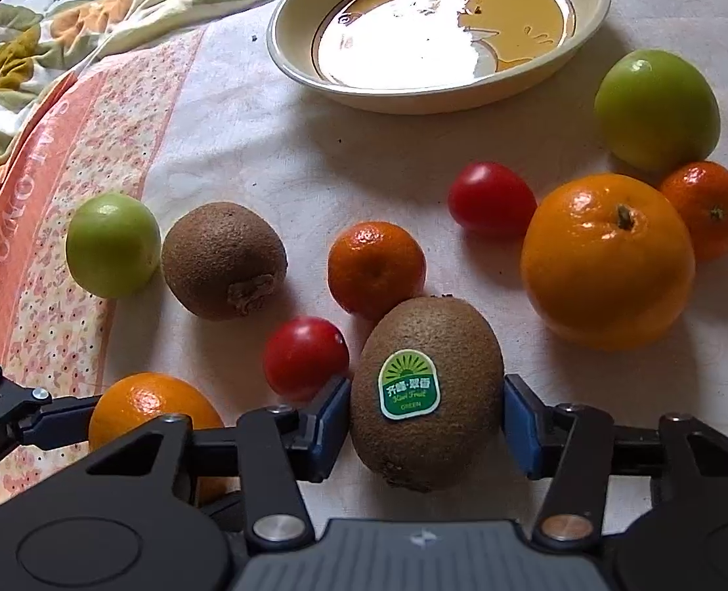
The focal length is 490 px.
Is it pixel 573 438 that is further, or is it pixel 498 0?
pixel 498 0

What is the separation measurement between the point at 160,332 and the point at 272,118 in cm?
13.6

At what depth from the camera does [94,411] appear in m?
0.157

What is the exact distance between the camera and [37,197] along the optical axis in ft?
1.076

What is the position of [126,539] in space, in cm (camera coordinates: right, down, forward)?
(-3.2, 3.2, 5.3)

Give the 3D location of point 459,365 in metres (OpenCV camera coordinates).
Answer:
(0.025, 0.018, 0.126)

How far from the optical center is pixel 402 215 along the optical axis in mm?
215

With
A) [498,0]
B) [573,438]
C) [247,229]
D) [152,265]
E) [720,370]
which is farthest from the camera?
[498,0]

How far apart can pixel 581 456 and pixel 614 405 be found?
9.6cm

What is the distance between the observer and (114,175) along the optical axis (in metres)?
0.299

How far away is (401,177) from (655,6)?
8.27 inches

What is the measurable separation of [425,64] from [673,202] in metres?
0.156

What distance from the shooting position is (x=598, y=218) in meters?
0.136

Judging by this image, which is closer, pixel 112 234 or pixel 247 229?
pixel 247 229

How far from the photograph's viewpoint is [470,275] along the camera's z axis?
194mm

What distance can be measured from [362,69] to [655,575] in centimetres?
27.2

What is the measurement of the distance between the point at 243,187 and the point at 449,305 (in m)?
0.156

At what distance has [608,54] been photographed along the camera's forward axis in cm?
22.3

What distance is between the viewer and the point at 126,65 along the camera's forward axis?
1.217 feet

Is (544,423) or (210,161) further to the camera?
(210,161)

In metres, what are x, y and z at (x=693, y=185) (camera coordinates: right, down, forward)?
(0.119, -0.039, 0.146)

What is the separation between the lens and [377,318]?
18.4cm

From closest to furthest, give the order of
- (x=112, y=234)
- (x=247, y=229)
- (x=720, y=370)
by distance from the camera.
1. (x=720, y=370)
2. (x=247, y=229)
3. (x=112, y=234)
